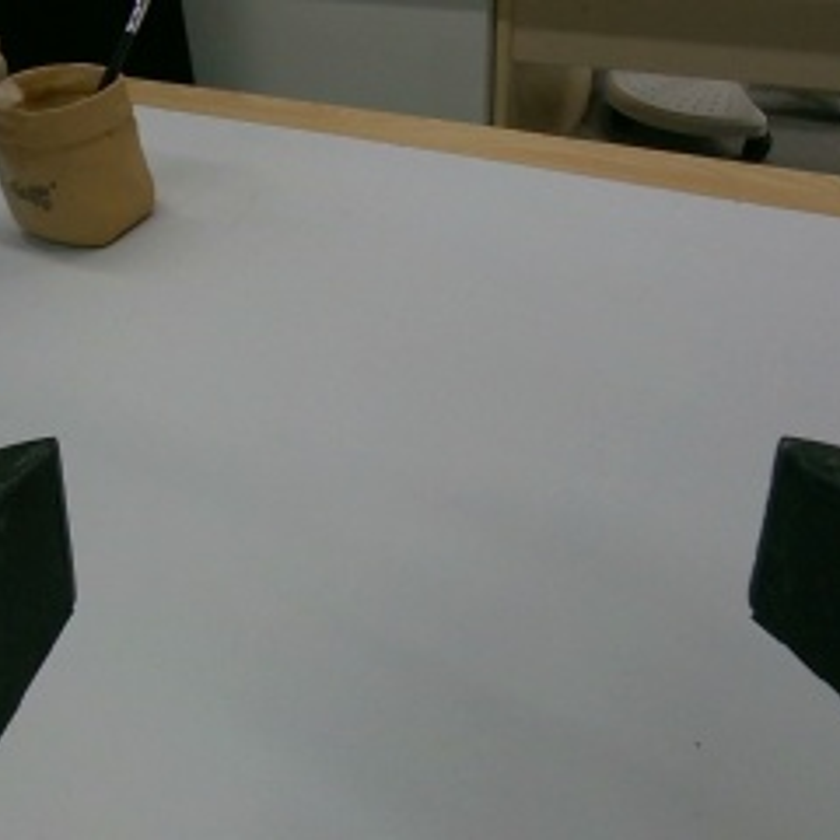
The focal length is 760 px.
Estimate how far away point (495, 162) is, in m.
0.458
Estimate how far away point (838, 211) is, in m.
0.419
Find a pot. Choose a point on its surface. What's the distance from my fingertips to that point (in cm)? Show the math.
Where the fingertips would meet: pixel (401, 463), depth ≈ 11.2 cm
Pot: pixel (71, 159), depth ≈ 38.7 cm
Forward = object depth - fingertip depth = 38.7 - 11.2 = 27.5 cm
Right of the fingertips ≈ -14.6 cm
Down from the fingertips ≈ -13.9 cm
Total distance = sqrt(forward^2 + right^2 + down^2) = sqrt(27.5^2 + (-14.6)^2 + (-13.9)^2) = 34.1 cm
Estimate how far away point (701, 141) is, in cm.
178.4
